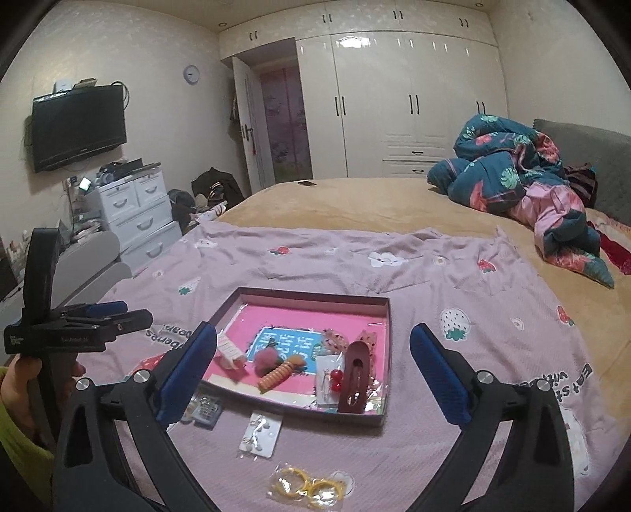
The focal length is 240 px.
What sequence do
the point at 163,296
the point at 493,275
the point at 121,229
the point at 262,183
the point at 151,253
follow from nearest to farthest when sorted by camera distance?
the point at 493,275 < the point at 163,296 < the point at 121,229 < the point at 151,253 < the point at 262,183

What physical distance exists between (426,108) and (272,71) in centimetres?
235.2

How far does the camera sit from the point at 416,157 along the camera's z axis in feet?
7.503

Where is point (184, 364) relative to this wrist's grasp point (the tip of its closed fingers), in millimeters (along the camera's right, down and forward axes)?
(-50, 4, -53)

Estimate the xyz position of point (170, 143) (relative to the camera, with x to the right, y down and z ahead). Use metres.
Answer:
(-1.313, -1.063, 1.746)

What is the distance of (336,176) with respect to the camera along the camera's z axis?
8.566 feet

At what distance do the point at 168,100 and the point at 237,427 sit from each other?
2.498 m

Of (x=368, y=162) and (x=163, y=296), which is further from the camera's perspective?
(x=368, y=162)

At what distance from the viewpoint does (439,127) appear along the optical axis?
205.7 centimetres

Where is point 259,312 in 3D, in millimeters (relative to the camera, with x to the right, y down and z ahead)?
(-106, 107, 463)

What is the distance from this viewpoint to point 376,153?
7.802ft

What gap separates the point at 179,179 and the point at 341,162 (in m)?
1.704

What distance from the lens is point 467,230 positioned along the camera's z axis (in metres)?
0.722

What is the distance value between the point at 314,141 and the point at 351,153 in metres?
0.435

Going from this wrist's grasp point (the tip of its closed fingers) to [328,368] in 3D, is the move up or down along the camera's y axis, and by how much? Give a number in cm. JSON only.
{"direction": "down", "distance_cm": 11.1}

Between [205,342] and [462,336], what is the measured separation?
38.2cm

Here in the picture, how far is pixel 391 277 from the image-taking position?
50.3 centimetres

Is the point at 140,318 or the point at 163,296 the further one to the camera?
the point at 163,296

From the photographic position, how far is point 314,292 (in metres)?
0.494

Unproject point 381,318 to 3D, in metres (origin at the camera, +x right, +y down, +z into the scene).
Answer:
(0.123, 0.108, 0.415)

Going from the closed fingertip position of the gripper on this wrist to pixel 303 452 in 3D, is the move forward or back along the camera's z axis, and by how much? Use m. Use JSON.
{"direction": "forward", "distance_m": 0.089}

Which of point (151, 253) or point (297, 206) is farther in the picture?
point (151, 253)

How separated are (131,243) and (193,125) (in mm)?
1515

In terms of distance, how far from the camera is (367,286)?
48.9 cm

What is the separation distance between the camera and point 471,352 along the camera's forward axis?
0.297m

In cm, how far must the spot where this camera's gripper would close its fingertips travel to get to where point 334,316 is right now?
31.8

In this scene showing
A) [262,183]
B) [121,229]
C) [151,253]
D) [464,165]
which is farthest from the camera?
[262,183]
